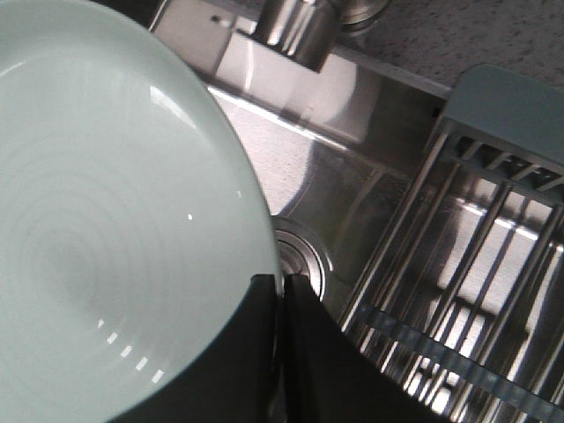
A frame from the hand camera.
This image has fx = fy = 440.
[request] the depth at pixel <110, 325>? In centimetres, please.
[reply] Roughly 15.4 centimetres.
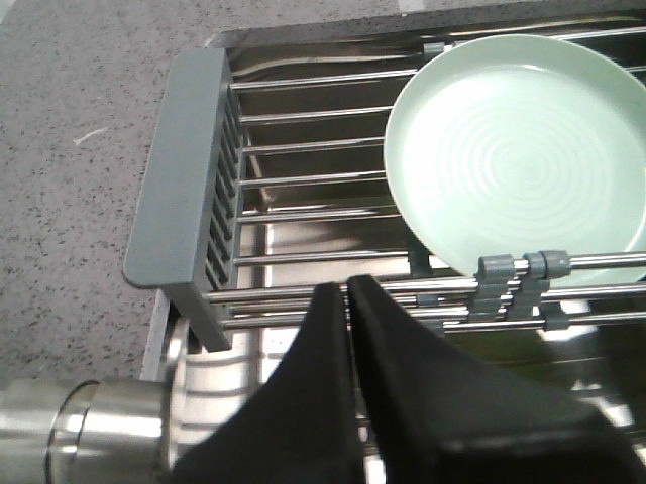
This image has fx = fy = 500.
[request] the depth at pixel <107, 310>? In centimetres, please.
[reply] Roughly 25.4 centimetres.
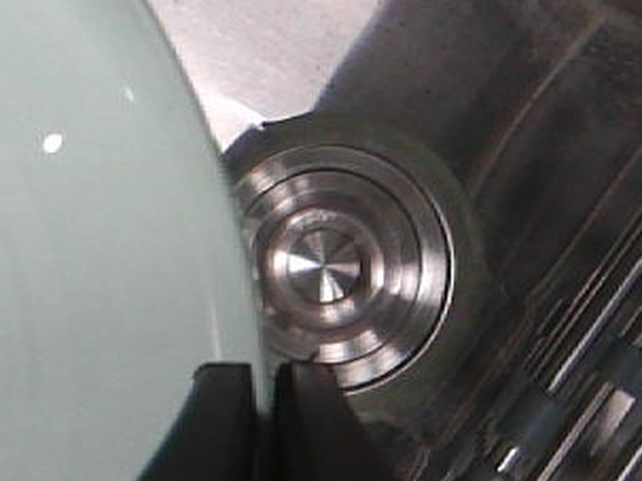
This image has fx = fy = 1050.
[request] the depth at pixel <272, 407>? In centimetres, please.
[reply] Roughly 10.5 centimetres.
